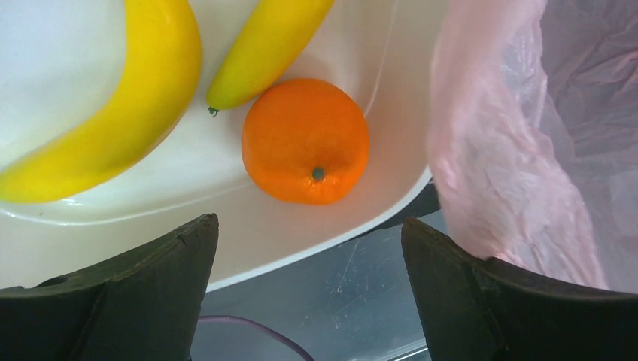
Q1. If you extend the line from the slimmer banana at (267,45) through the larger banana at (113,105) beyond the larger banana at (113,105), does it keep heading right or left horizontally?
A1. left

Q2. If the slimmer banana at (267,45) were turned to face toward the larger banana at (113,105), which way would it face in the image, right or left?
A2. left

Q3. If someone viewed this photo upside down, would the larger banana at (113,105) look higher than the slimmer banana at (267,45) to them?
A3. yes

